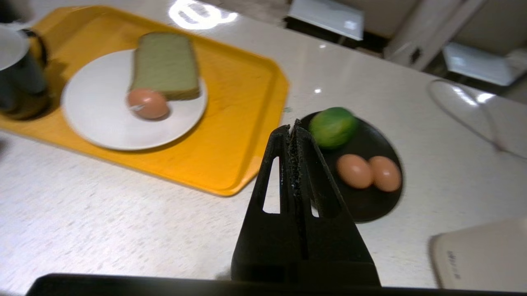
**Question:** Is the egg @ (354,169) more than 0.02 m wide? (yes/no)
**Answer:** yes

**Question:** Quick one: in the image, is the black plate @ (370,202) right of the bread @ (165,66) or left of it?
**Answer:** right

**Question:** Going by the photo, to move the bread @ (165,66) to where the egg @ (354,169) is, would you go right or left?
**Answer:** right

**Question:** one word, left or right: which side of the lime @ (334,123) is the bread @ (165,66) on in the picture?
**Answer:** left

